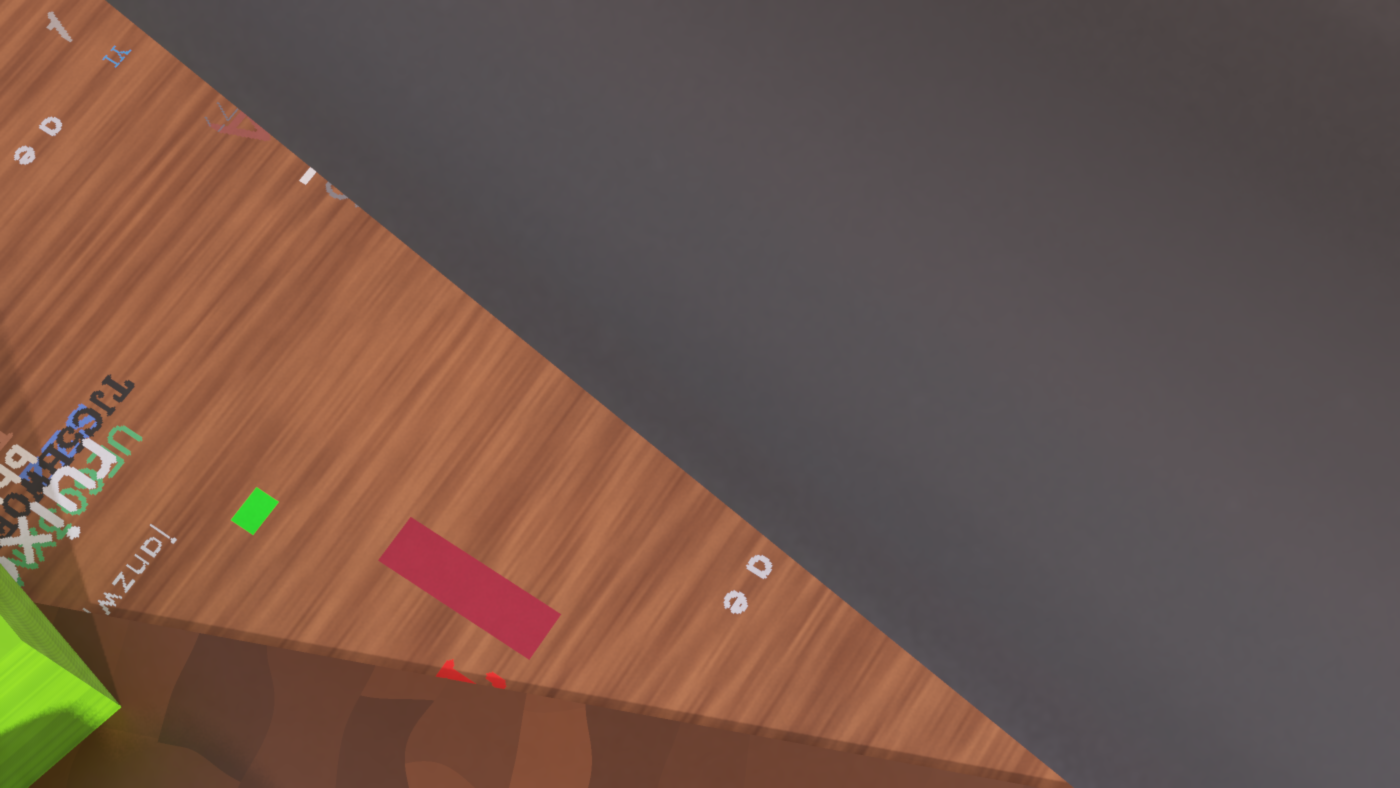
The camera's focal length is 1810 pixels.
Q1. Guess how far the spot at column 822, row 561 is from the lens.
A1. 14.5 centimeters

Q2. Depth estimate for the spot at column 281, row 706, please.
A2. 44.0 centimeters

Q3. What is the direct line distance between the spot at column 822, row 561 and the spot at column 590, row 5?
A3. 4.7 centimeters

Q4. Compute the depth of the spot at column 590, row 5 in camera coordinates.
A4. 13.7 centimeters

Q5. Is the spot at column 828, row 9 less than 30 centimeters out from the lens? Reply YES or NO.
A5. YES

Q6. What is the distance between the spot at column 828, row 9 and the spot at column 1370, row 236, measured point to point?
A6. 4.0 centimeters

Q7. How far does the spot at column 1346, row 127 sit from the spot at column 281, row 706?
A7. 36.4 centimeters

Q8. What's the range from the camera to the spot at column 1346, row 127?
A8. 11.9 centimeters

